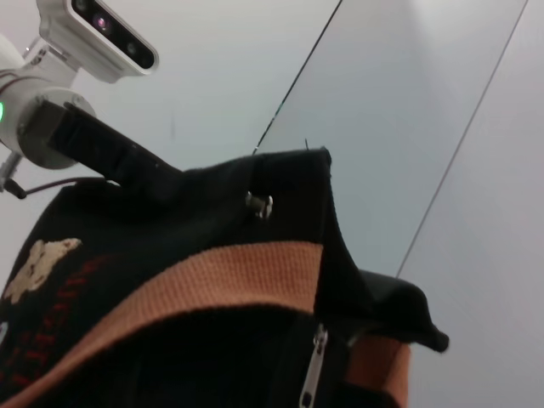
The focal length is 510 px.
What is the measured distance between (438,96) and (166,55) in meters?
0.45

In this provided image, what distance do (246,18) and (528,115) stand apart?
52.9cm

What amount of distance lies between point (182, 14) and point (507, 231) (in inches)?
24.28

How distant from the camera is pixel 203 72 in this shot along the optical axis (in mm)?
929

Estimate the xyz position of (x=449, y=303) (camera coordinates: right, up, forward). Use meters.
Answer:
(0.211, -0.121, 0.638)

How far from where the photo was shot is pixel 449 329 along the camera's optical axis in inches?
24.52

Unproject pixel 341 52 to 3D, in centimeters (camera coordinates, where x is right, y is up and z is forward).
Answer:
(12.5, 30.1, 101.6)

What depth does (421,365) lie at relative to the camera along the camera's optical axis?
0.62 meters

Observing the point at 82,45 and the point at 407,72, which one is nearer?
the point at 82,45

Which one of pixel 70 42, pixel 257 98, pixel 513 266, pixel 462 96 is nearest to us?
pixel 70 42

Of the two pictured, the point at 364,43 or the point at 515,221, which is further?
the point at 364,43

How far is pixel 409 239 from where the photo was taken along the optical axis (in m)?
0.71

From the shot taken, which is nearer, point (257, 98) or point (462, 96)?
point (462, 96)

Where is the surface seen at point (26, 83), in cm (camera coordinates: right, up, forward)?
(-14.9, 7.2, 30.8)

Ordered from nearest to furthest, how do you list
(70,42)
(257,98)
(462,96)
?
(70,42), (462,96), (257,98)

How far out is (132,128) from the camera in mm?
865

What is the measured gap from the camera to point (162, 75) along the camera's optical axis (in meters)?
0.88

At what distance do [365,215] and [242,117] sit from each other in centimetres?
35.6

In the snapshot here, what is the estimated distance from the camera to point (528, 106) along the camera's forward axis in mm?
698

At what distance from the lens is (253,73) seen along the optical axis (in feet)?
3.29

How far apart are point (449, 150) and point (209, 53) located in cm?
45.6

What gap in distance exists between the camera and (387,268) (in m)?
0.71

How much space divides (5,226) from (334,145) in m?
0.54
